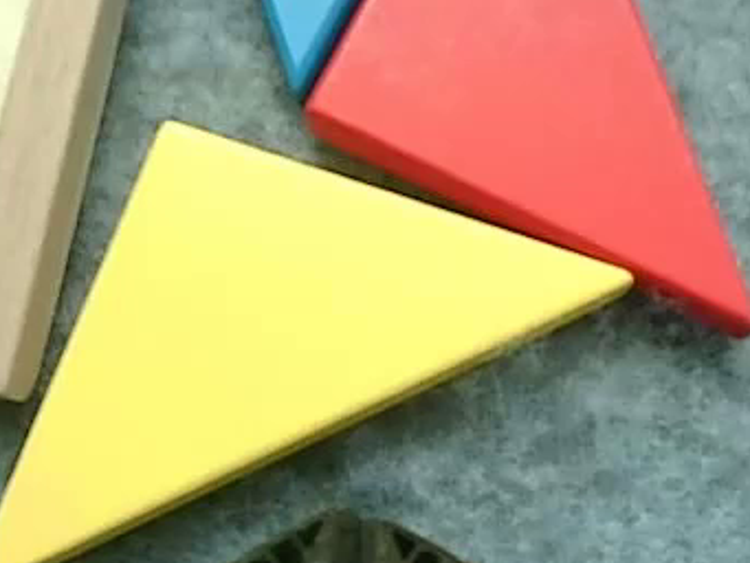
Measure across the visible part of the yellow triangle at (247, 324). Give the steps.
Physical size ≈ 4.7 cm
Opposite edges: (159, 138), (304, 444)
Apparent size = √((304 - 159)² + (444 - 138)²) = 339 px
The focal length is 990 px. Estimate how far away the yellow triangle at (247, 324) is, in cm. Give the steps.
Depth = focal length × physical size / apparent size = 990 × 4.7 / 339 = 13.7 cm
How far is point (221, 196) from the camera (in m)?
0.134
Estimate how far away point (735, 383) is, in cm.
14.0
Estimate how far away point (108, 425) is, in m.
0.128
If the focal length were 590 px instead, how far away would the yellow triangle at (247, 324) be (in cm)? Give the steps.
Depth = focal length × physical size / apparent size = 590 × 4.7 / 339 = 8.2 cm
